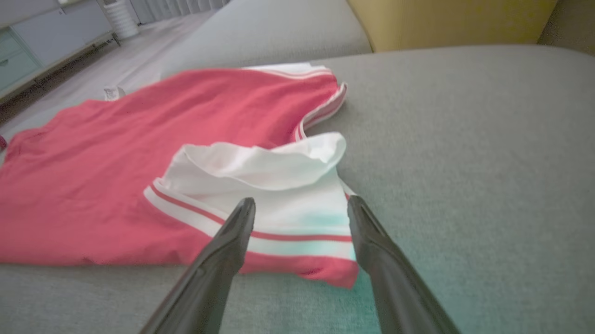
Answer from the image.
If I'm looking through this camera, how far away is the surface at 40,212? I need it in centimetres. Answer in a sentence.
The distance from the camera to the surface at 40,212 is 20.3 cm.
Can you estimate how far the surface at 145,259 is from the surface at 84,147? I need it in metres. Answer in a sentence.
A straight line from the surface at 84,147 to the surface at 145,259 would be 0.206 m long.
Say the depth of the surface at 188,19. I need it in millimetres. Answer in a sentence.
From the viewpoint of this photo, the surface at 188,19 is 2908 mm away.
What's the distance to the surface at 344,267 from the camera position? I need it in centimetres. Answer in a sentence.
From the lens, the surface at 344,267 is about 12.8 cm away.
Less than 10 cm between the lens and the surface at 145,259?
Nope
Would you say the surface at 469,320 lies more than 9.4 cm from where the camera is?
Yep
